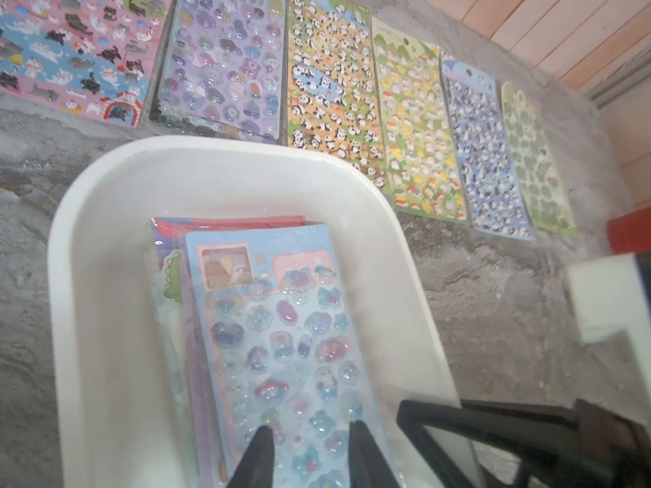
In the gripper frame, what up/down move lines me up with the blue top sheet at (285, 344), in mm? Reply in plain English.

Go 21 millimetres down.

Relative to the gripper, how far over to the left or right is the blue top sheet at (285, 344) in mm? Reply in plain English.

About 14 millimetres left, I think.

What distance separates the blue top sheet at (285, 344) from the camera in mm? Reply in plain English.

About 162 millimetres from the camera.

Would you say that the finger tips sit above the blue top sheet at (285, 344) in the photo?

No.

